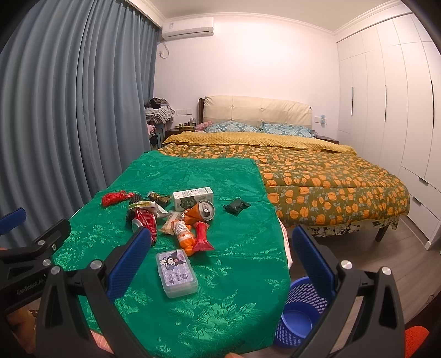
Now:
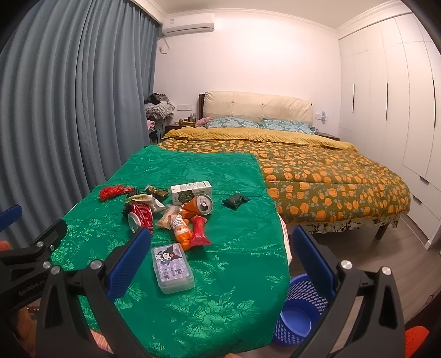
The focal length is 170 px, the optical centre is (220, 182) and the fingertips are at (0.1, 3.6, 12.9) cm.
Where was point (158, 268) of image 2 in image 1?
[163, 273]
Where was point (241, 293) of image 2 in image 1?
[243, 296]
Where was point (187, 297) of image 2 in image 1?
[191, 300]
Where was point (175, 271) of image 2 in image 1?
[179, 276]
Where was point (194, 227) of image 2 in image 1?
[197, 233]
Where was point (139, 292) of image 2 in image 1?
[144, 297]
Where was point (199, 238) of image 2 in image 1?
[202, 244]
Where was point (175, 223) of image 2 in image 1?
[178, 229]
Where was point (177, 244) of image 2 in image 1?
[180, 249]
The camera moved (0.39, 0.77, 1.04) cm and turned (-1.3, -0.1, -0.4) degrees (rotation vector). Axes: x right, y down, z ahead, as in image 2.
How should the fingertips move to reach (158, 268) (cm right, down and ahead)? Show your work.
In image 1: (163, 273)
Lens distortion: too large to triangulate
Depth by eye ~ 24.5 cm
Right of the camera ~ -10.3 cm
Down from the camera ~ 14.4 cm
Offset = (right, down, depth) - fingertips = (-10.3, 14.4, 24.5) - (0.1, 3.6, 12.9) = (-10.4, 10.8, 11.6) cm
Between the fingers? no
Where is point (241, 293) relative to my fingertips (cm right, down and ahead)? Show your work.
In image 1: (243, 296)
Lens distortion: too large to triangulate
Depth by eye ~ 23.8 cm
Right of the camera ~ 3.6 cm
Down from the camera ~ 18.5 cm
Offset = (right, down, depth) - fingertips = (3.6, 18.5, 23.8) - (0.1, 3.6, 12.9) = (3.5, 14.9, 10.9) cm
Between the fingers? no
